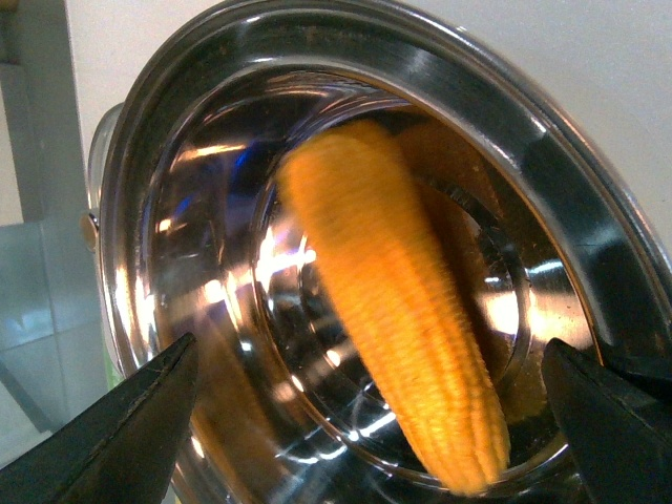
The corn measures 5 centimeters across.
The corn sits 15 centimeters from the camera.
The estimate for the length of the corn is 15 centimeters.
